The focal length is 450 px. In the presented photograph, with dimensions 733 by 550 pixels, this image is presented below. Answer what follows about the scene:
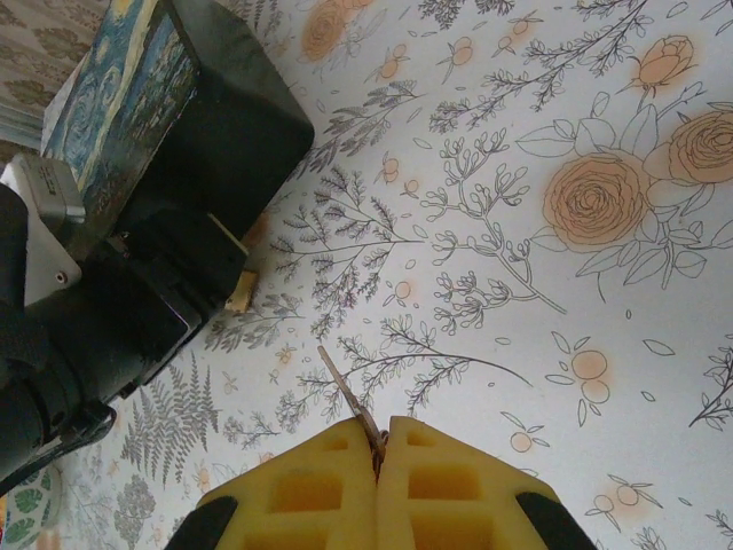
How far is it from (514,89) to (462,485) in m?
0.188

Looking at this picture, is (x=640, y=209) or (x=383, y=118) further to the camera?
(x=383, y=118)

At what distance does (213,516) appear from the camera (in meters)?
0.061

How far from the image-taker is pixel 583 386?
0.561ft

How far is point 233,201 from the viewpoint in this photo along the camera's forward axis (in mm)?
294

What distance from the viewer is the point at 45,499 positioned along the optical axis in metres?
0.452

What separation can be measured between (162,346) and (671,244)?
0.226m

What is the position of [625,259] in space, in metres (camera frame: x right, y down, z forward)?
(0.097, -0.006, 0.168)

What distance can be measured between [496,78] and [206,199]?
7.24 inches

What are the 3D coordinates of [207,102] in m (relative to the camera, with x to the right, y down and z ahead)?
(-0.086, -0.091, 0.235)

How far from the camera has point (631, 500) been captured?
15.6 cm

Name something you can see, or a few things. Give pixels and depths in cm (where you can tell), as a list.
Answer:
- padlock (238, 293)
- key (347, 400)
- painted box (127, 102): 27.7 cm

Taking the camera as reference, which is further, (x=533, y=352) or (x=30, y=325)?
(x=533, y=352)

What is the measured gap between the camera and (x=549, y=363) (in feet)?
0.593

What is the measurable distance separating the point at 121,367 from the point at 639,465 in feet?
0.715

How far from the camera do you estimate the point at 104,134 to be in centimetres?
29.4

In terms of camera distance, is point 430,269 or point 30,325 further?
point 430,269

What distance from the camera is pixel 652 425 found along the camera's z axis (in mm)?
156
